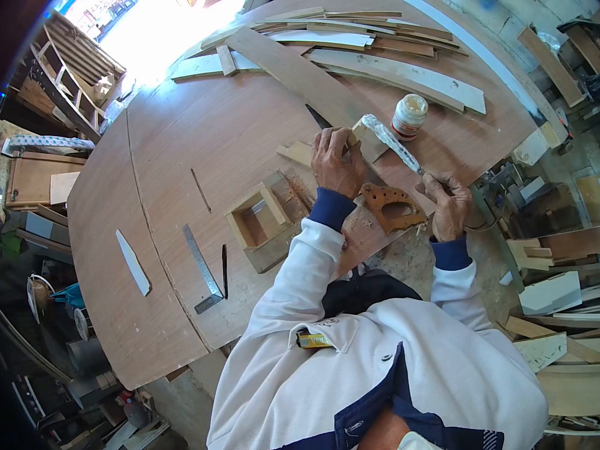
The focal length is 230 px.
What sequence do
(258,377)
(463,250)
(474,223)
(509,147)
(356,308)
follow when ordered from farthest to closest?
(474,223) → (509,147) → (356,308) → (463,250) → (258,377)

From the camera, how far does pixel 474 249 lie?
1.193 meters

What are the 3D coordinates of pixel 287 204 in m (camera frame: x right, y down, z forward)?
(-0.031, -0.048, 0.556)

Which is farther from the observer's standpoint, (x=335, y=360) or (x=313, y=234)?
(x=313, y=234)

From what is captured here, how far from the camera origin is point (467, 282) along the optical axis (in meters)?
0.282

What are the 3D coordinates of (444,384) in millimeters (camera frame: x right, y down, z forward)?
(128, 148, 143)

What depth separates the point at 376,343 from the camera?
0.254m

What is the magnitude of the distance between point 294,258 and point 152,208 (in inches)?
25.04

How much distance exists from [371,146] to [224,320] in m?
0.630

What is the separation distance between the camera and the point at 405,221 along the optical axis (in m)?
0.507

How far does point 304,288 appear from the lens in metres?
0.347

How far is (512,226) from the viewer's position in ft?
3.613

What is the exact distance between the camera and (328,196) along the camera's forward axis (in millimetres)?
357

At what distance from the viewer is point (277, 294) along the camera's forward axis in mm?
356

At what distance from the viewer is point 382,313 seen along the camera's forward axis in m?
0.298

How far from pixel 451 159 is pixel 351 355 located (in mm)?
572

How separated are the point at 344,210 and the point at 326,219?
3.7 centimetres

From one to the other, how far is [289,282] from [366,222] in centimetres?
29.3

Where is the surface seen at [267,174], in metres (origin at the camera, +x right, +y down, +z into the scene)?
(-0.092, -0.138, 0.623)

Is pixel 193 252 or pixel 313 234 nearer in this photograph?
pixel 313 234

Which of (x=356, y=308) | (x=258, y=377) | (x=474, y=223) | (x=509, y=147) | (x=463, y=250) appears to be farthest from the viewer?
(x=474, y=223)

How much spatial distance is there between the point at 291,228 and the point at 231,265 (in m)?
0.210
